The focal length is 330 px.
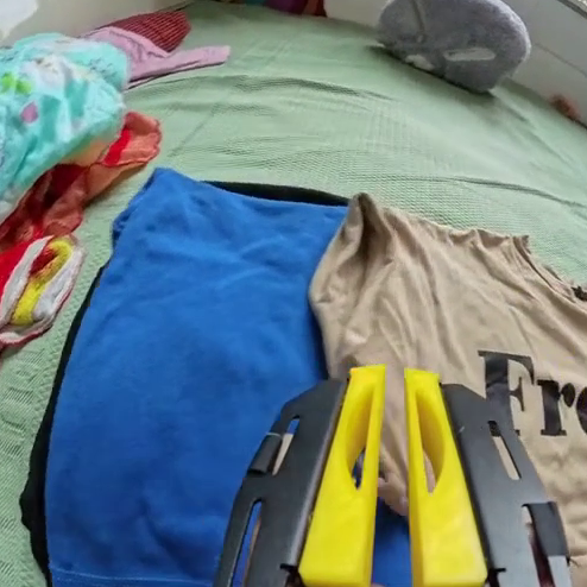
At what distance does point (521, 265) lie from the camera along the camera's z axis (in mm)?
366

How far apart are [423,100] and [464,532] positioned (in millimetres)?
832

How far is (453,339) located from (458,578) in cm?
28.3

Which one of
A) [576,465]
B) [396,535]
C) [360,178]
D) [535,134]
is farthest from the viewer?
[535,134]

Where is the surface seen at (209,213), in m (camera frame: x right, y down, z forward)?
(-0.071, -0.068, 0.285)

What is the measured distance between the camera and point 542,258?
15.37 inches

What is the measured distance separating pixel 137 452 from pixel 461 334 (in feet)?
0.963

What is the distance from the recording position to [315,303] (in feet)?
0.783

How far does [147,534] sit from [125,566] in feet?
0.094

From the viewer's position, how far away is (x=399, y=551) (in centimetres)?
15.6

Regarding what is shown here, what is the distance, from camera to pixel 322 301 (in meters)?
0.241

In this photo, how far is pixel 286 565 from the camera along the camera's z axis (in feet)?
0.178

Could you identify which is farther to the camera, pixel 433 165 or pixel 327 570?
pixel 433 165

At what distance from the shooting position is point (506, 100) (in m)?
0.855

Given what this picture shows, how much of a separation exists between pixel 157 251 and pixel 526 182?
0.617 meters

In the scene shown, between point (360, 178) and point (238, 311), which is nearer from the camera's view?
point (238, 311)

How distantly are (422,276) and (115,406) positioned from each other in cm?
26.6

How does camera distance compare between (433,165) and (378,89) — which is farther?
(378,89)

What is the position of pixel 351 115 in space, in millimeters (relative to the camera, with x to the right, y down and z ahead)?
(79, -315, 560)

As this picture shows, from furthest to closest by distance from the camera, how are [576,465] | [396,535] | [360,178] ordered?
[360,178], [576,465], [396,535]

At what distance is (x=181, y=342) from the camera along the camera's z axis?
21.1 cm

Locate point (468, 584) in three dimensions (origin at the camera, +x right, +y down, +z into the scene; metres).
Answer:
(0.031, 0.055, 0.040)

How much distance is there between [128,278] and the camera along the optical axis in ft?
0.728
